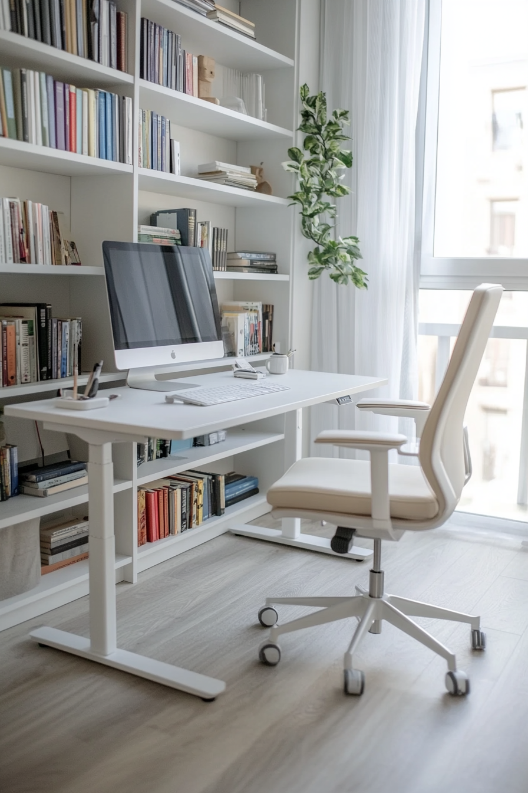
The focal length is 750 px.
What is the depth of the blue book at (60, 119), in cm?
232.6
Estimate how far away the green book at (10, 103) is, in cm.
218.9
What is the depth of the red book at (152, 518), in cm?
286.9
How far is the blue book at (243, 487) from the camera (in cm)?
347.7
